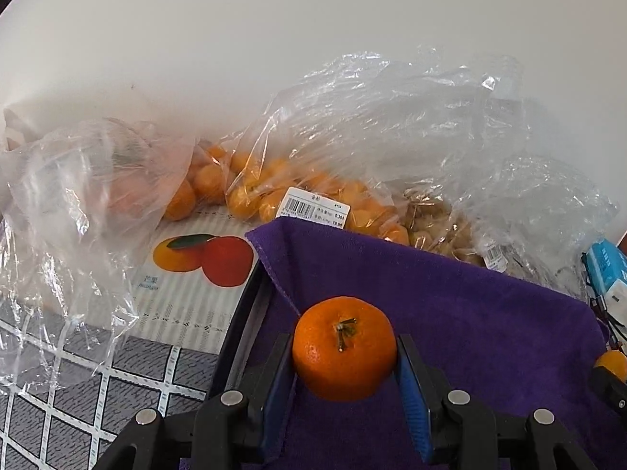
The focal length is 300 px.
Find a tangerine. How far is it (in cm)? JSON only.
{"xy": [344, 343], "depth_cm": 10.0}
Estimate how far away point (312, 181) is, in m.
0.25
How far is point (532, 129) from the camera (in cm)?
28.0
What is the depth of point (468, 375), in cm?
18.9
